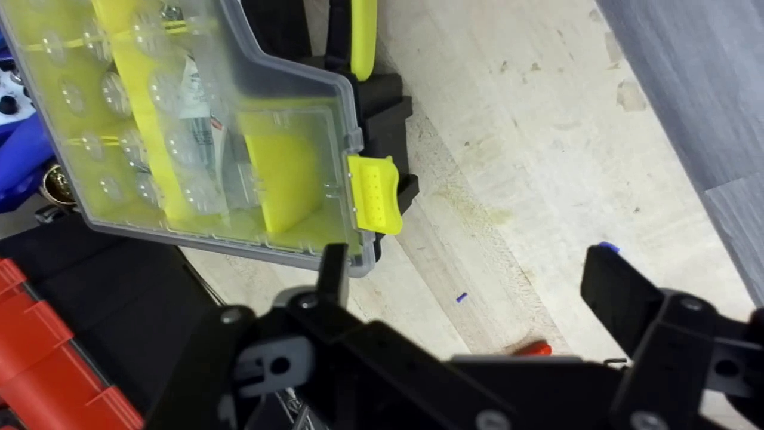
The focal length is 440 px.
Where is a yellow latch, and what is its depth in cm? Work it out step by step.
Position in the image: (375, 178)
Edges: (372, 158), (378, 231)
Size in pixels = sqrt((378 - 372)^2 + (231 - 158)^2) = 73 px
Actual size: about 4.6 cm
Depth = focal length * actual size / size in pixels = 440 * 4.6 / 73 = 27.7 cm
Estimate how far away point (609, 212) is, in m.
0.328
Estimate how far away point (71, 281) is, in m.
0.444
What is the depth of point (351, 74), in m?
0.264
